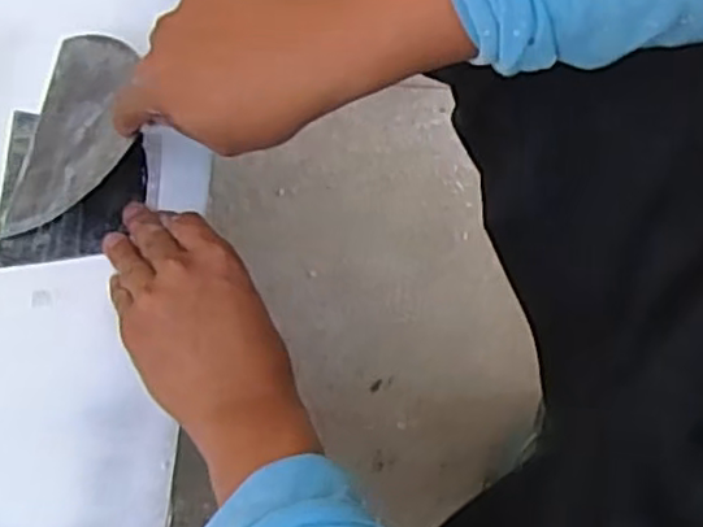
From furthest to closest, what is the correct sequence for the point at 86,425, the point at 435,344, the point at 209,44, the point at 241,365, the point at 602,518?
the point at 435,344 > the point at 86,425 > the point at 241,365 > the point at 209,44 > the point at 602,518

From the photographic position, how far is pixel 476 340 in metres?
0.882

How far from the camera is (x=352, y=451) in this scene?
0.825 m

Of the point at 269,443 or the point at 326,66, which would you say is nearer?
the point at 326,66

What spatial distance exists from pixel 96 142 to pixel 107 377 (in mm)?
141

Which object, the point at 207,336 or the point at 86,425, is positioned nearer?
the point at 207,336

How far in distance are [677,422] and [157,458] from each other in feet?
0.919

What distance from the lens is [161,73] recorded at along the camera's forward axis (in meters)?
0.404

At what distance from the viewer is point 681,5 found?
0.342 metres

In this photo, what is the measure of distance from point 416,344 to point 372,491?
0.154m

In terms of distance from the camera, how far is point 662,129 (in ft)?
1.405

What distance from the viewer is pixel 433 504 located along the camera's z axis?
81.9 cm

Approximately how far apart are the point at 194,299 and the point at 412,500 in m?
0.446

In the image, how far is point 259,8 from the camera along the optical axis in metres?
0.379

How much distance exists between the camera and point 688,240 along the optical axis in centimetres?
40.8

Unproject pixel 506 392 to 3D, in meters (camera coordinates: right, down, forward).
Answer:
(0.155, 0.130, 0.864)

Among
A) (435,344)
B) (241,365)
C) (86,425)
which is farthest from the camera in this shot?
(435,344)

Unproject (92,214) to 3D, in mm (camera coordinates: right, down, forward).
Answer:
(-162, -31, 530)

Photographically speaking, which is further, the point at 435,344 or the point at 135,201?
the point at 435,344

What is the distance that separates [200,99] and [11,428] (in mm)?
232

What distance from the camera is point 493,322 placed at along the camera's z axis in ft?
2.914

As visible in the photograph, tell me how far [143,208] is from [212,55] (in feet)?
0.544

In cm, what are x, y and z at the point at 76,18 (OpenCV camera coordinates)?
(-19.3, -17.1, 58.9)
